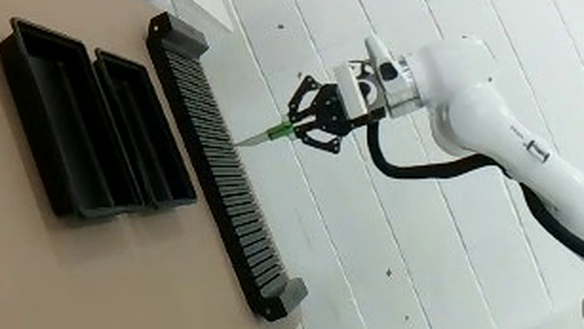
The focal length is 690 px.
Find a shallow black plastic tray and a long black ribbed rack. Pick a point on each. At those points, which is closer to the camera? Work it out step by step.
Shallow black plastic tray: at (139, 116), depth ≈ 80.9 cm
Long black ribbed rack: at (177, 46), depth ≈ 103.3 cm
Compare the depths: 80.9 < 103.3
Closer to the camera: shallow black plastic tray
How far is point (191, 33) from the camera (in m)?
1.058
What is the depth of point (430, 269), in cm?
207.2
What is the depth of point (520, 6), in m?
1.996
